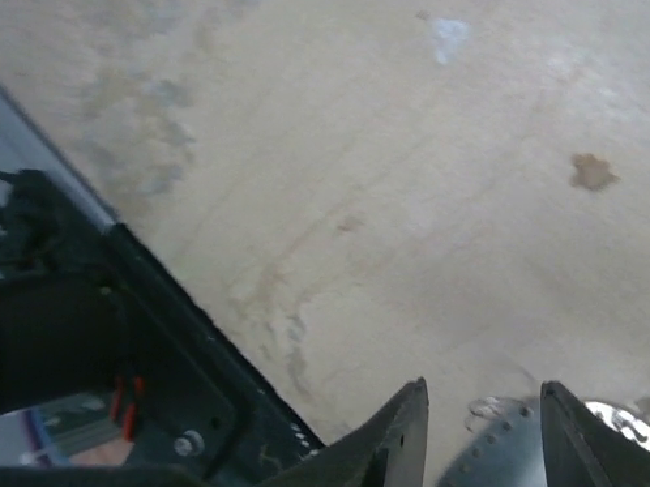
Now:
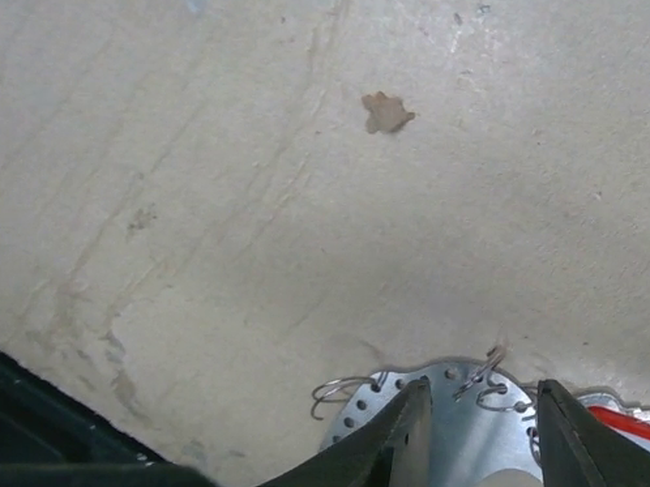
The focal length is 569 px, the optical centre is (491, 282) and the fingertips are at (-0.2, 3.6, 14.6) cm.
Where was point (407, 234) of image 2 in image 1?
[587, 281]
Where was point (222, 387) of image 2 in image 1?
[381, 381]
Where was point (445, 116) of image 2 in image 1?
[646, 185]
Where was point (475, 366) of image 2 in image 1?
[622, 412]
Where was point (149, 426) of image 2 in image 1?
[308, 401]
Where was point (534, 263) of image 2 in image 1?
out of view
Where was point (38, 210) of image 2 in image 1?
[266, 200]
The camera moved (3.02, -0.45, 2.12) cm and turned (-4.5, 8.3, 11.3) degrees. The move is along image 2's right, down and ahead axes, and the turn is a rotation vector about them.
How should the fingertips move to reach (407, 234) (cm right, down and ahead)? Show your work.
Same point in image 1: (587, 281)
Lens distortion: small
Corrected for the turn = (587, 281) rotated by (4.5, -8.3, -11.3) degrees = (498, 226)
Shift in x = 498 − 407 = 91 px
Pixels from centre = 498 − 491 = 7 px
Depth = (focal length × move right − pixels from centre × move ahead) / shift = (569 × 3.02 − 7 × 2.12) / 91 = (1718.38 − 14.84) / 91 = 1703.54 / 91 = 18.7 cm
Right of the camera = (x − centre x) × depth / focal length = (407 − 491) × 18.7 / 569 = -2.8 cm
Down from the camera = (y − centre y) × depth / focal length = (234 − 282) × 18.7 / 569 = -1.6 cm
From the fingertips = (right, down, depth) − fingertips = (-2.8, -1.6, 18.7) − (-0.2, 3.6, 14.6) = (-2.6, -5.2, 4.1) cm
Between the fingers? no
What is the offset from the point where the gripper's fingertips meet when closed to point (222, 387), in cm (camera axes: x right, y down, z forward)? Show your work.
Same point in image 1: (381, 381)
Lens distortion: small
Corrected for the turn = (381, 381) rotated by (4.5, -8.3, -11.3) degrees = (313, 367)
Shift in x = 313 − 222 = 91 px
Pixels from centre = 313 − 491 = -178 px
Depth = (focal length × move right − pixels from centre × move ahead) / shift = (569 × 3.02 − (-178) × 2.12) / 91 = (1718.38 − (-377.36)) / 91 = 2095.74 / 91 = 23.0 cm
Right of the camera = (x − centre x) × depth / focal length = (222 − 491) × 23.0 / 569 = -10.9 cm
Down from the camera = (y − centre y) × depth / focal length = (387 − 282) × 23.0 / 569 = 4.2 cm
From the fingertips = (right, down, depth) − fingertips = (-10.9, 4.2, 23.0) − (-0.2, 3.6, 14.6) = (-10.7, 0.6, 8.4) cm
Between the fingers? no
